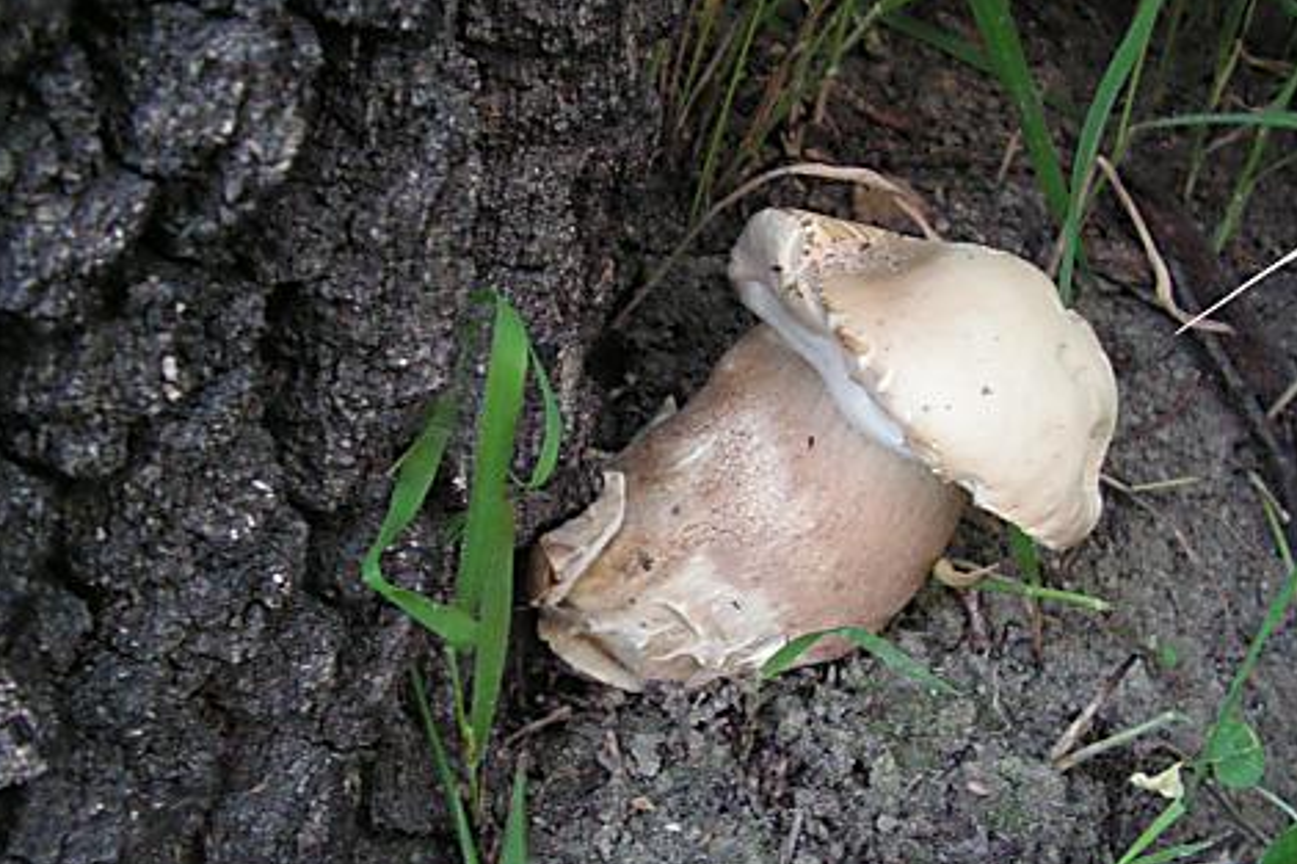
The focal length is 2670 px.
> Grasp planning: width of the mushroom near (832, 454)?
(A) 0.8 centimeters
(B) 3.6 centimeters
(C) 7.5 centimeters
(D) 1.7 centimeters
(C)
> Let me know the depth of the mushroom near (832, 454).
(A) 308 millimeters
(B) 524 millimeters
(B)
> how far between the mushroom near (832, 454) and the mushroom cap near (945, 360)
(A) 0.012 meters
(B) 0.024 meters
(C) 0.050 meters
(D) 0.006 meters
(C)
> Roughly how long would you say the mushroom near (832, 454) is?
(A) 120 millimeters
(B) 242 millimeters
(A)
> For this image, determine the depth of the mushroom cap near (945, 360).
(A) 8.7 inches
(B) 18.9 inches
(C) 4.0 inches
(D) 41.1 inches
(B)
